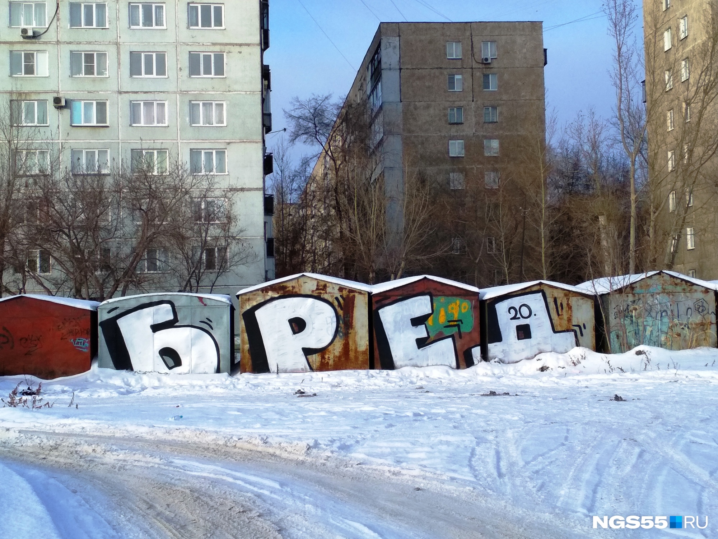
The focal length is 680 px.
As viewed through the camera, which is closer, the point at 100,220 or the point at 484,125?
the point at 100,220

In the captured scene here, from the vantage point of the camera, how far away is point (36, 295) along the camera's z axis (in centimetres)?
1700

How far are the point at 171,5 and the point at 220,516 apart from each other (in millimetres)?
36369

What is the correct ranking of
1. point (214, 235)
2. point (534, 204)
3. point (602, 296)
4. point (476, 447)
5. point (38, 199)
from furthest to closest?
point (534, 204), point (214, 235), point (38, 199), point (602, 296), point (476, 447)

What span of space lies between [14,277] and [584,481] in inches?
1106

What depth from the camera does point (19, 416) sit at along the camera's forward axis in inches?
388

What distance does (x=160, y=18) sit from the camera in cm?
3672

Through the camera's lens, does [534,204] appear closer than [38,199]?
No

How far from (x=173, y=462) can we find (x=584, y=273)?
33.8m

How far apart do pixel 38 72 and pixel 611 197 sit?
2984cm

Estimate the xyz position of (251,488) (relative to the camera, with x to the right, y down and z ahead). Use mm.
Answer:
(-965, 1971, 6125)

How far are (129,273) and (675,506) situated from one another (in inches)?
803

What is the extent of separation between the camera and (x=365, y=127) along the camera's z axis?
143ft

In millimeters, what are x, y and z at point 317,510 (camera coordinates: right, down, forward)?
(-333, 1928, 5453)

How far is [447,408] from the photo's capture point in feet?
34.5

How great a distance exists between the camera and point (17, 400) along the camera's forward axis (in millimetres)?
11891

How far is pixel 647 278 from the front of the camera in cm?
1761

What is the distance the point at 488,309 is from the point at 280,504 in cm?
1257

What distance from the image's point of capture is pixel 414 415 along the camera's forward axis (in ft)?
32.4

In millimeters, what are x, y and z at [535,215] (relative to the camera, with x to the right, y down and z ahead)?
(10013, -3080, 38500)

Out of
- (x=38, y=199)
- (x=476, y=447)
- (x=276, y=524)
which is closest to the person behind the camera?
(x=276, y=524)

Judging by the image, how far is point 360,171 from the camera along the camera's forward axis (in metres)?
37.5
